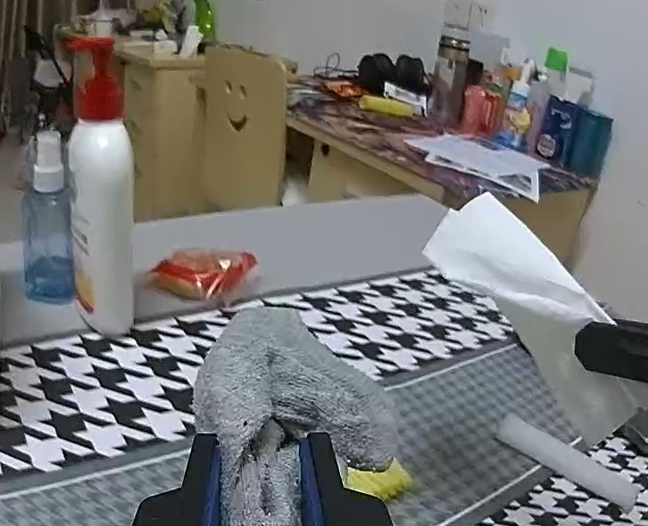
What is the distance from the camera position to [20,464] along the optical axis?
244mm

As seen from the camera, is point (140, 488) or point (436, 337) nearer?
point (140, 488)

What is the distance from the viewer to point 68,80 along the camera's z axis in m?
2.692

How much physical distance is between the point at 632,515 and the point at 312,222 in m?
0.422

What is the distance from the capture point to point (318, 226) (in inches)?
23.08

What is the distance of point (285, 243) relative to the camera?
53.3 centimetres

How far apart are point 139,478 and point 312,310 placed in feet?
0.682

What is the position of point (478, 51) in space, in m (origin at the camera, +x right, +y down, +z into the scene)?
(0.403, -0.541, 1.296)

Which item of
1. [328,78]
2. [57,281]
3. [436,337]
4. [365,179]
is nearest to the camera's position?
[57,281]

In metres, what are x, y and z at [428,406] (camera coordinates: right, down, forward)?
(0.071, 0.094, 0.350)

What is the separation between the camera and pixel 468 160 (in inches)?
38.02

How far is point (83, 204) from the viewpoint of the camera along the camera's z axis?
31.5cm

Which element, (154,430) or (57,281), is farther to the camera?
(57,281)

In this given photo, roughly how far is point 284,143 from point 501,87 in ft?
1.793

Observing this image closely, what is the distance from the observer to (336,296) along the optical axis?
458 mm

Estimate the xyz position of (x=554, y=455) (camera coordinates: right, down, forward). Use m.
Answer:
(0.147, 0.116, 0.307)

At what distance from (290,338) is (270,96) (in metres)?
1.037

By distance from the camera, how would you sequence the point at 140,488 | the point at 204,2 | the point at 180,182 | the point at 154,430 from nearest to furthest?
the point at 140,488, the point at 154,430, the point at 180,182, the point at 204,2

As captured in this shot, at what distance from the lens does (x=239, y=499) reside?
0.101 meters

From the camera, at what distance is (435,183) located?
822 mm

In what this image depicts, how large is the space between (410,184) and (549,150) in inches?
19.06

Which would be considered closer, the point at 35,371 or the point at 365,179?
the point at 35,371

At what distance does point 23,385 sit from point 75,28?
2989 mm
